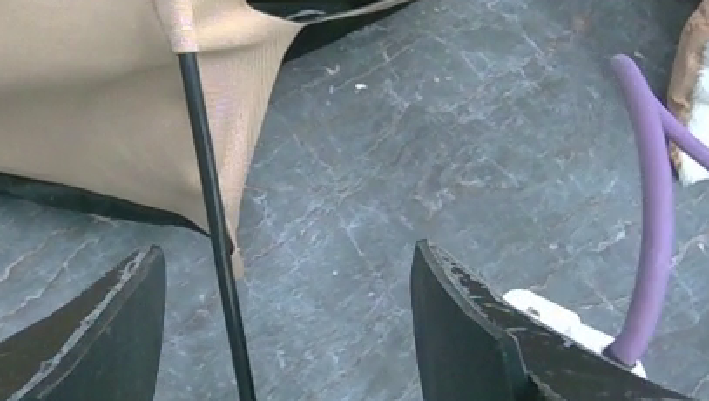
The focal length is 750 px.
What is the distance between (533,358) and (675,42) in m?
0.674

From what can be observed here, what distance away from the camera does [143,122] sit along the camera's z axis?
1.012 ft

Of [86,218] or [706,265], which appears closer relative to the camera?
[86,218]

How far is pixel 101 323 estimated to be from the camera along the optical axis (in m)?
0.100

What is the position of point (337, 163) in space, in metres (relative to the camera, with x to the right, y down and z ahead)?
(-0.013, -0.026, 0.522)

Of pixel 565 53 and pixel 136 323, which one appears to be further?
pixel 565 53

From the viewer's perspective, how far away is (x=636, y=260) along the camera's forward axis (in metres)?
0.551

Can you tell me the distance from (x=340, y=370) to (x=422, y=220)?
12.4 centimetres

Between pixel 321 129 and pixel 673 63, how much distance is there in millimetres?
342

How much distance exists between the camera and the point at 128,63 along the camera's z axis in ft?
0.893

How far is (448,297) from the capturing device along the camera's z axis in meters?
0.118

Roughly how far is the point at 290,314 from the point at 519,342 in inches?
14.45

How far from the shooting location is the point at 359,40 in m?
0.587

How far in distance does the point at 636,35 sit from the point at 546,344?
0.646m

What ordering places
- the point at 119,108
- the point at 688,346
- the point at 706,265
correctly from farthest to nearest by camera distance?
the point at 706,265 → the point at 688,346 → the point at 119,108

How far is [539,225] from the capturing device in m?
0.544

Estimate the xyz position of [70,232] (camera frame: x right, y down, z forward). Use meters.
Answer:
(-0.171, 0.019, 0.441)

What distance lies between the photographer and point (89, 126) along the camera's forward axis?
0.313 meters

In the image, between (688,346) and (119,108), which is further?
(688,346)

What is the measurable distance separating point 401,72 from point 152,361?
0.470 meters

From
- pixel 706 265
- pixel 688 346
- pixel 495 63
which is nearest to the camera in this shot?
pixel 688 346

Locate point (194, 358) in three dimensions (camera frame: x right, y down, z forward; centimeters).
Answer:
(-9.2, 9.0, 42.7)

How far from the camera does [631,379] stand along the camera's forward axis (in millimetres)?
89
